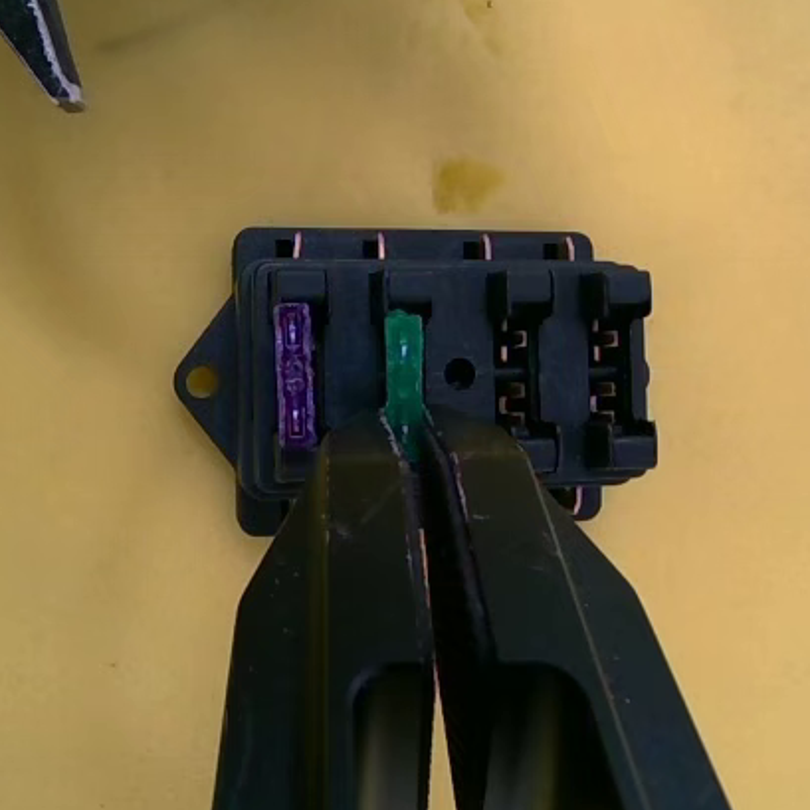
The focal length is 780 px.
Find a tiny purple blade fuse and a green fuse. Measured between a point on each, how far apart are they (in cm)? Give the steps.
Tiny purple blade fuse: at (294, 341), depth ≈ 11.6 cm
Green fuse: at (405, 333), depth ≈ 11.2 cm
Offset in the image plane ≈ 1.6 cm
Depth offset = 11.6 - 11.2 = 0.4 cm
Total distance = √(offset in the image plane² + depth offset²) = √(1.6² + 0.4²) = 1.6 cm
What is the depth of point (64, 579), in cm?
12.7
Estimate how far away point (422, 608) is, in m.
0.061
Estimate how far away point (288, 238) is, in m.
0.135
